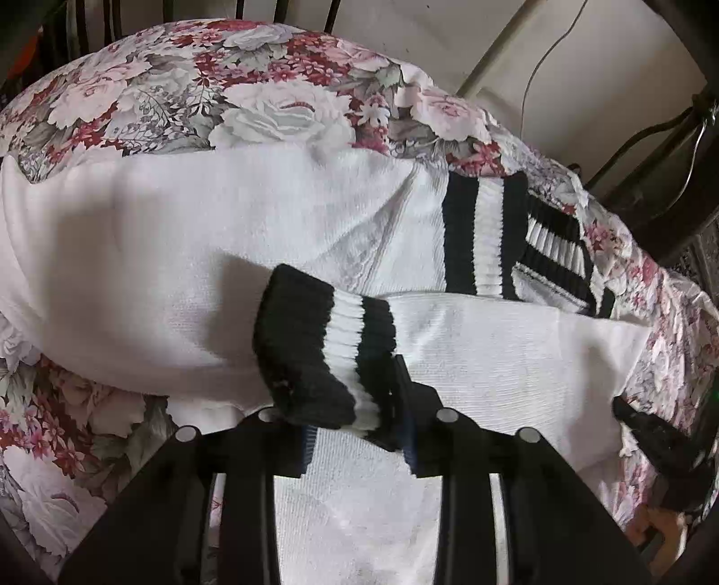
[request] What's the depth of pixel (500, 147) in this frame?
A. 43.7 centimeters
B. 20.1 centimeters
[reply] B.
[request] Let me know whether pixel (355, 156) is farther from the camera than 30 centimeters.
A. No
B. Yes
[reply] A.
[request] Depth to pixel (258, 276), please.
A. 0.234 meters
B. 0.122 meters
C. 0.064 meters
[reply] B.
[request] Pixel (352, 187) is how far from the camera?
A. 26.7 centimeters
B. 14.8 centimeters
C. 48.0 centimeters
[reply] B.
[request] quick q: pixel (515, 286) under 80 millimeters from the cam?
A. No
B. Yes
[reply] A.
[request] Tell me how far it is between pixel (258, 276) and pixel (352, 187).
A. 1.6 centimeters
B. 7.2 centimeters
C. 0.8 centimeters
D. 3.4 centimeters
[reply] B.
